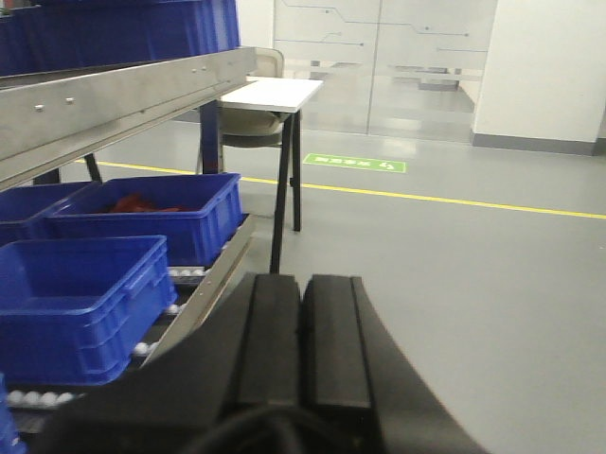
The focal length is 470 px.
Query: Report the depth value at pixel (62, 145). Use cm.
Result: Pixel (62, 145) sits about 63.4 cm away.
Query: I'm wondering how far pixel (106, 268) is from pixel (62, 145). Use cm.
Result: Straight line: 54.0 cm.
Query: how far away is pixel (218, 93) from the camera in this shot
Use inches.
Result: 44.9 in or so.
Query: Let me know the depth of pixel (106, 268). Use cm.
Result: Estimated at 110.7 cm.
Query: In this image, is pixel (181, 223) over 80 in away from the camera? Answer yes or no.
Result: no
